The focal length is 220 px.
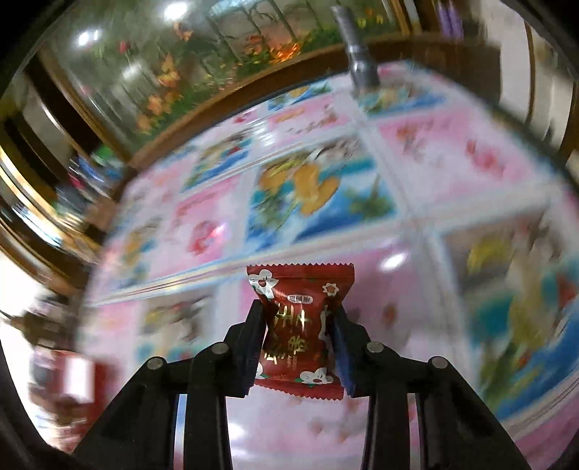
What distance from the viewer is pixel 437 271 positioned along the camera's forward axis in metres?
0.114

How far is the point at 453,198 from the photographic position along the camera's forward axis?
0.132 metres

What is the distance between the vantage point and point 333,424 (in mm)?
93

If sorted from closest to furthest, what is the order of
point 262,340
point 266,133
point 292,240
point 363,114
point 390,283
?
point 262,340
point 390,283
point 292,240
point 363,114
point 266,133

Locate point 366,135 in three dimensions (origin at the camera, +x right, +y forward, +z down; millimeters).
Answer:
(76, 209, -122)

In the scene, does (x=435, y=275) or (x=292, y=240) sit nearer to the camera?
(x=435, y=275)

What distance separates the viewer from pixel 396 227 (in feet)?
0.463

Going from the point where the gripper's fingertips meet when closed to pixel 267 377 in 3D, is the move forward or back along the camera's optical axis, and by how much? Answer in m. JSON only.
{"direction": "back", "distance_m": 0.027}

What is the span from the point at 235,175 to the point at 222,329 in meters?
0.189

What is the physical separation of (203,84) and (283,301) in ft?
4.164

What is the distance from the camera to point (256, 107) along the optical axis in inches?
15.24

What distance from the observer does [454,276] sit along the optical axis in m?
0.108

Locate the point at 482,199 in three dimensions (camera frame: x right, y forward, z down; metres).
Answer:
(0.141, 0.120, -0.037)

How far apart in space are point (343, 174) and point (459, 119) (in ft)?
0.542

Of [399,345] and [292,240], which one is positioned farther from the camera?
[292,240]

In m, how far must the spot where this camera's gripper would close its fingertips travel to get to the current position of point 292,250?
0.051

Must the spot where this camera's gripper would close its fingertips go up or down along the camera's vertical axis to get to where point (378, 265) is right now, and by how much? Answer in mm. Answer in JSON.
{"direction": "up", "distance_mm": 26}

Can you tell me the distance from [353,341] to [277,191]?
0.537ft

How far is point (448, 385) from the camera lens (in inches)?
2.01

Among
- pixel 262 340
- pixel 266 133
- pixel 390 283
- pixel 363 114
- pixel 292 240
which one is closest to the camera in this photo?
pixel 262 340

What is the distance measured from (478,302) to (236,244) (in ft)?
0.626

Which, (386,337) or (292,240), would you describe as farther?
(292,240)

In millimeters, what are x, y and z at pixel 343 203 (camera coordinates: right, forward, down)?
(38, 171, -36)

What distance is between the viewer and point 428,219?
13.3 centimetres

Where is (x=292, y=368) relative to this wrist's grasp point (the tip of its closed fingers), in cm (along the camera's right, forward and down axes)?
(-0.2, -3.1, 2.2)

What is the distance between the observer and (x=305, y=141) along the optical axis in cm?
24.4

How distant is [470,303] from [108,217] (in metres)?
1.811
